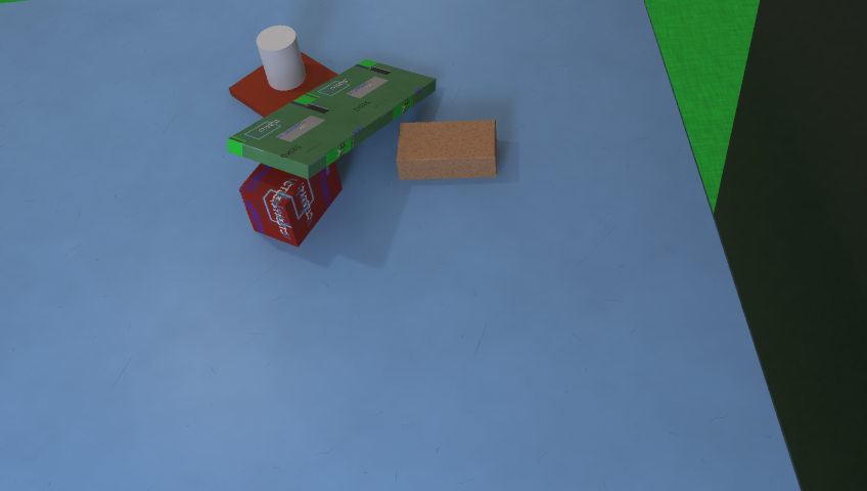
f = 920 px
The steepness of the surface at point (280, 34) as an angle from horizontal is 0 deg.
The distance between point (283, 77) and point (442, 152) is 20.0cm.
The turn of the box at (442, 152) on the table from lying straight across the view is 3 deg.
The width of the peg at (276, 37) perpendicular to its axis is 4.0cm.
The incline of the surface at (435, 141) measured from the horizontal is 0 deg.
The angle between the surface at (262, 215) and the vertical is 0 deg.
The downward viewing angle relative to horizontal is 51 deg.
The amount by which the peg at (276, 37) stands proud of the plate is 5.1cm.
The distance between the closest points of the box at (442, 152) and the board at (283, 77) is 11.3cm.
